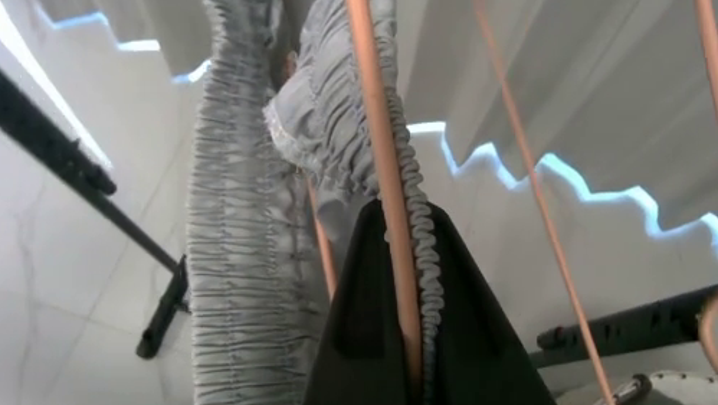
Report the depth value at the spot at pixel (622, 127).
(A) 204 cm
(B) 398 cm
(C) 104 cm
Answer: C
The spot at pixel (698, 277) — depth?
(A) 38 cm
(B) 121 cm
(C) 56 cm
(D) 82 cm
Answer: B
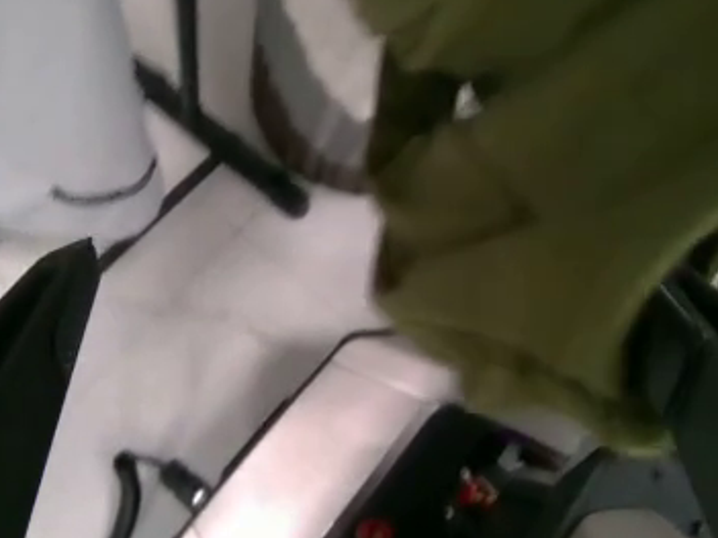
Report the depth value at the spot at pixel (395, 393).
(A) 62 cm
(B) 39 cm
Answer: A
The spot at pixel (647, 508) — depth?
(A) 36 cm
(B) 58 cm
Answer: A
